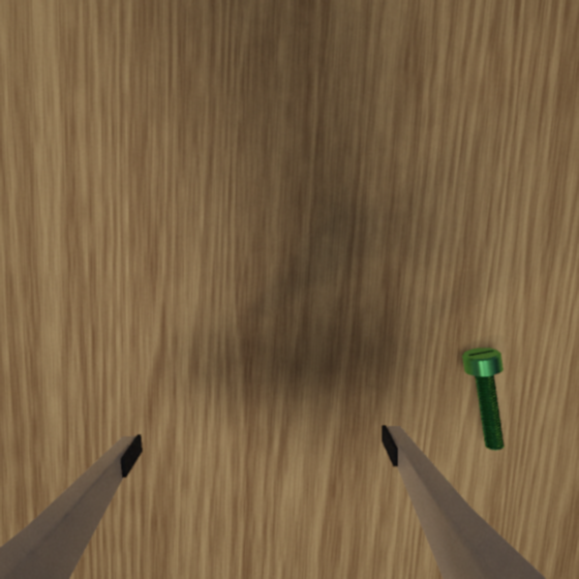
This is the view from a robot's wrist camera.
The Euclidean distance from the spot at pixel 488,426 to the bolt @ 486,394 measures 0.7 in.
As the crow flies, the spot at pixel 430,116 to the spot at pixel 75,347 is 8.9 in.
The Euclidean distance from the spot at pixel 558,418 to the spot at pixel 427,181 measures 6.0 in.
